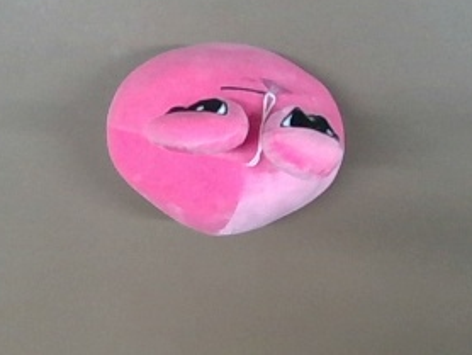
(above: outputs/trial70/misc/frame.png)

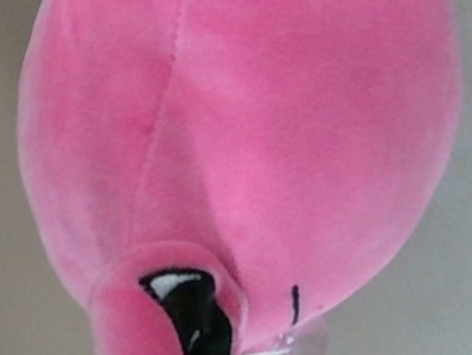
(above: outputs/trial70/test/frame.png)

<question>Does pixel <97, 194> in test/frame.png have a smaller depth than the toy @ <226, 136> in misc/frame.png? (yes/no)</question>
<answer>yes</answer>
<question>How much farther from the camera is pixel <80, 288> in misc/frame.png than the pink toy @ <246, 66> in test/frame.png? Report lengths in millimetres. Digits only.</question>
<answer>455</answer>
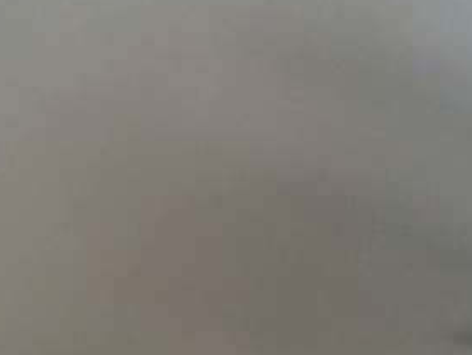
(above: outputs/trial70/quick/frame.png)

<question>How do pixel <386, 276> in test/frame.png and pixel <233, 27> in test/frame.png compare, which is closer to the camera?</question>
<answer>pixel <233, 27> in test/frame.png</answer>
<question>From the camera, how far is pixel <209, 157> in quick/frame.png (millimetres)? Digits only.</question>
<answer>559</answer>
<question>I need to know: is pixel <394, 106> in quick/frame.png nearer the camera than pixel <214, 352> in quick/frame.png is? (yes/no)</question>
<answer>yes</answer>
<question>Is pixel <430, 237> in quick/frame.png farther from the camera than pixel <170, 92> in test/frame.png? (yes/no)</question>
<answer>yes</answer>
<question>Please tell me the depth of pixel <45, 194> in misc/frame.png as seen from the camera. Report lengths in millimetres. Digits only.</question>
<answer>600</answer>
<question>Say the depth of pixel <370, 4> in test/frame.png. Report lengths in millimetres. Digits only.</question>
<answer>178</answer>
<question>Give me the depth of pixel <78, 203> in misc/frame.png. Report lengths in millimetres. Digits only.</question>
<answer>602</answer>
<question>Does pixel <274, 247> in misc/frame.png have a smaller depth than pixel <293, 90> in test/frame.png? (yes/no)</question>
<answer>no</answer>
